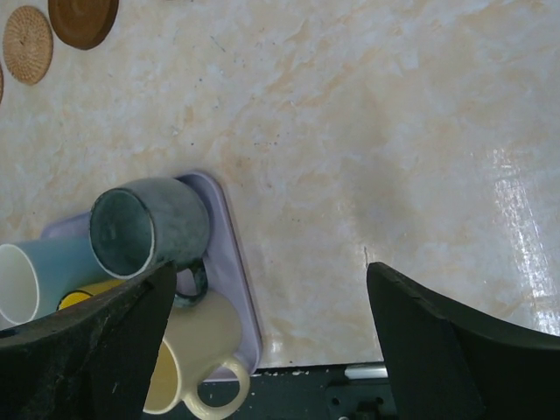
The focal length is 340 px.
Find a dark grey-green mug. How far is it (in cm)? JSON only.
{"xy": [135, 236], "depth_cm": 34.4}
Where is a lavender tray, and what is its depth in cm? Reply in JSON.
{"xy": [222, 260], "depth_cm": 36.0}
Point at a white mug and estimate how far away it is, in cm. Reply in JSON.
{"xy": [203, 332], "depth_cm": 30.7}
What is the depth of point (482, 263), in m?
0.27
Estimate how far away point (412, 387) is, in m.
0.10
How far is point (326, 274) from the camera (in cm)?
31.7
